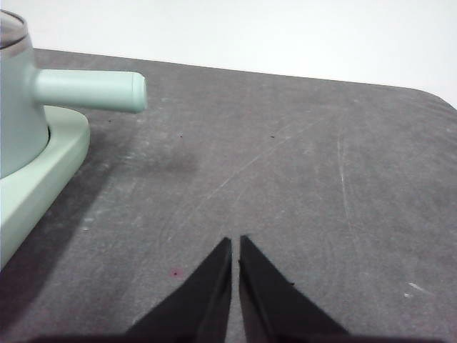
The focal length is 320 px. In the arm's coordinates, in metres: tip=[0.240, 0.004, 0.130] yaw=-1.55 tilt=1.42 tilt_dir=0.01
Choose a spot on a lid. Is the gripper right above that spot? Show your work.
Lid: pixel (13, 26)
Where the gripper would land: below the image
Offset right in the image ≈ -0.172 m
Offset up in the image ≈ 0.176 m
Image right, in the arm's axes = (cos(yaw), sin(yaw)) = (cos(-1.55), sin(-1.55)) = (0.021, -1.000)
Image up, in the arm's axes = (-sin(yaw), cos(yaw)) = (1.000, 0.021)
Move = offset right × image right + offset up × image up = -0.172 × (0.021, -1.000) + 0.176 × (1.000, 0.021) = (0.172, 0.176) m
New position = tip + move = (0.240, 0.004) + (0.172, 0.176) = (0.412, 0.180) m
Length of the move = √(0.172² + 0.176²) = 0.246 m
Lined up (within 0.02 m)? 0.246 ≥ 0.02, so no
